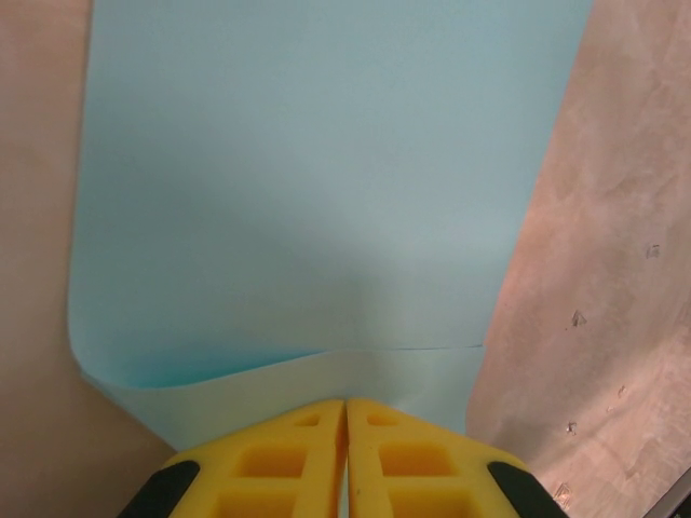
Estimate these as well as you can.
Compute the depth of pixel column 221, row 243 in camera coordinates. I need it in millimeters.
approx. 67 millimeters
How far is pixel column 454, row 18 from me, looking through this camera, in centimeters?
approx. 8.0 centimeters
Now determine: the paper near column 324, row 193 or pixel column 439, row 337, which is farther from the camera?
pixel column 439, row 337
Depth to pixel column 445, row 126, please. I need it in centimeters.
approx. 8.7 centimeters
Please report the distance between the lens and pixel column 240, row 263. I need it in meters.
approx. 0.070 meters
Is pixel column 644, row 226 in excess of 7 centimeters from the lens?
yes
